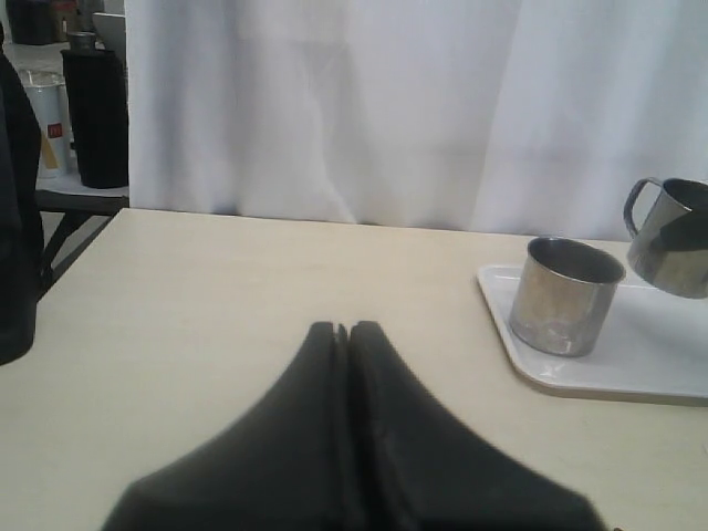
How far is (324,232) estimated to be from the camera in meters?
0.670

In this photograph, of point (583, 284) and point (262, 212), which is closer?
point (583, 284)

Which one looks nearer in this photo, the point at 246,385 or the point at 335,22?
the point at 246,385

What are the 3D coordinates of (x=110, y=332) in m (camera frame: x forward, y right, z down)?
(0.463, -0.204, 0.077)

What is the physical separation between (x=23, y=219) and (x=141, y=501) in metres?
0.442

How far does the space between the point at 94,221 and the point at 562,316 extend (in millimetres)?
633

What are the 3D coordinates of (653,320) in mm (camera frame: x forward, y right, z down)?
(543, 297, 79)

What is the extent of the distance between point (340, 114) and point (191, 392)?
355 millimetres

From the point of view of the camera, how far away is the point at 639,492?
0.354 metres

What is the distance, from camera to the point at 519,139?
65.2cm

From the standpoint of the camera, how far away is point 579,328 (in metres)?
0.463

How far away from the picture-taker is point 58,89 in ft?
2.576

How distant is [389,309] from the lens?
20.71 inches

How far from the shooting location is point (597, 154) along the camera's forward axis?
2.187 ft

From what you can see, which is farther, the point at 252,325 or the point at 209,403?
the point at 252,325

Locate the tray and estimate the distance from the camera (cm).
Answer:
(653,358), 48.4 cm

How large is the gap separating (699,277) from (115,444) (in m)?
0.447

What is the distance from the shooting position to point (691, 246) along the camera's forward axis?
0.425 metres
